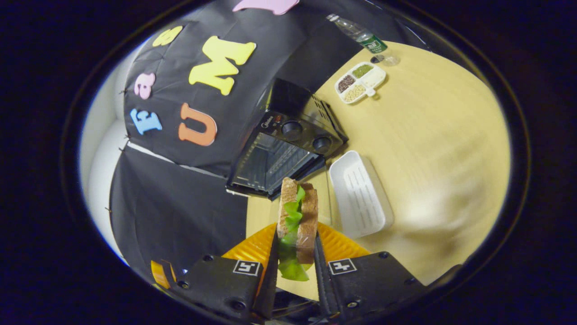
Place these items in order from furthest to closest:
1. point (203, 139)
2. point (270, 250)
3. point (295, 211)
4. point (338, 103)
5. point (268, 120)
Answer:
point (203, 139)
point (338, 103)
point (268, 120)
point (295, 211)
point (270, 250)

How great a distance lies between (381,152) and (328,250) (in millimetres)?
225

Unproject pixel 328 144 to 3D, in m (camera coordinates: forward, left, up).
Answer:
(0.281, -0.077, 0.048)

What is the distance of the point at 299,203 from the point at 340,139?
8.35 inches

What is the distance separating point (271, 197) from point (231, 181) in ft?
0.59

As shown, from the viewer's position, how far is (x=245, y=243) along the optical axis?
0.10 metres

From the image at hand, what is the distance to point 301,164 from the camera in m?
0.40

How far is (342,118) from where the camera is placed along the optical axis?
0.35 m

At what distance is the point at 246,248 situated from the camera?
8.7 centimetres

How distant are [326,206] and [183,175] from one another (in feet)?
4.20

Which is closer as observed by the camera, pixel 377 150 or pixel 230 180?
pixel 377 150

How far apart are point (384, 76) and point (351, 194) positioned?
32.6 centimetres

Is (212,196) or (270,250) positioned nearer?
(270,250)

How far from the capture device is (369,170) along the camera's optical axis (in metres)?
0.21

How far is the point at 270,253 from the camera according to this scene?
0.277ft

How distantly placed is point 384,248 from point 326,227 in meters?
0.14

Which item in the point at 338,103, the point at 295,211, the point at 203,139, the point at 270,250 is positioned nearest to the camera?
the point at 270,250

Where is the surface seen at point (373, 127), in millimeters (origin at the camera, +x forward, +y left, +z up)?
(258, -174, 89)

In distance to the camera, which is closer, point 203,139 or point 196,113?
point 196,113

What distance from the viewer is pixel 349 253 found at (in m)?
0.08

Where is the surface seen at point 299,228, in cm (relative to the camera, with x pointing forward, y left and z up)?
(11.0, -0.8, -5.9)

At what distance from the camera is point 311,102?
0.33 metres

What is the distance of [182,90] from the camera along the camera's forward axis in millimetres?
533
